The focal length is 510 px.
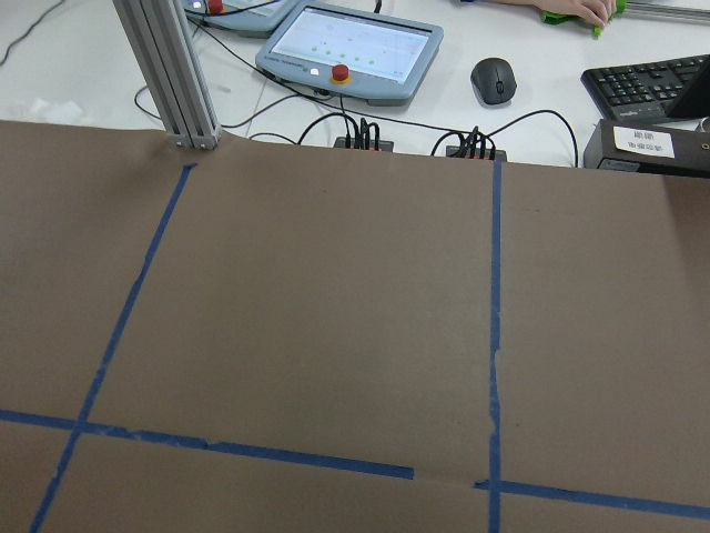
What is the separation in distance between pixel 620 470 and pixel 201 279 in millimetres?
464

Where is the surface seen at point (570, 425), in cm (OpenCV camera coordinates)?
(20.3, 15.2, 48.5)

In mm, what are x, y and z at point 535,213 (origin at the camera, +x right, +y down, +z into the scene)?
(218, -62, 624)

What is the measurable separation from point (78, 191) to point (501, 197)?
1.766 feet

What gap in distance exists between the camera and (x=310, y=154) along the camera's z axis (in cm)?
68.4

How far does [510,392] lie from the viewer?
50.4cm

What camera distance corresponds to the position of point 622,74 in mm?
897

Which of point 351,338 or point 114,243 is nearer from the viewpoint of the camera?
point 351,338

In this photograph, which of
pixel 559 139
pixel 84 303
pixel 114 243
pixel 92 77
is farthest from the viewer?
pixel 92 77

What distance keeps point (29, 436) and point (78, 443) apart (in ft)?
0.16

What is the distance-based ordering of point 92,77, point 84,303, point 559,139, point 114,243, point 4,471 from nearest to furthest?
point 4,471
point 84,303
point 114,243
point 559,139
point 92,77

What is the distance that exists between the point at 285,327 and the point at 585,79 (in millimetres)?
717

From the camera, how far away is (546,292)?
564 mm

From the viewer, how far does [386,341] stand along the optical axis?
1.758ft

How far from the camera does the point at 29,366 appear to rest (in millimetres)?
528

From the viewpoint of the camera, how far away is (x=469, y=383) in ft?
1.67

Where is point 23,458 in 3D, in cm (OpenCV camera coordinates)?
(-31.1, 18.1, 47.8)

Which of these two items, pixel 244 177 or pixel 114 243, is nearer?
pixel 114 243

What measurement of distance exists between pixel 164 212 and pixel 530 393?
469 mm

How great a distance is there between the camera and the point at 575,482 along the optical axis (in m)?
0.46

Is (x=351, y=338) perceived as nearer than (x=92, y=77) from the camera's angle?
Yes

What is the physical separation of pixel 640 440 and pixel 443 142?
51.3 centimetres

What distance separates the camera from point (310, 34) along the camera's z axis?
955mm
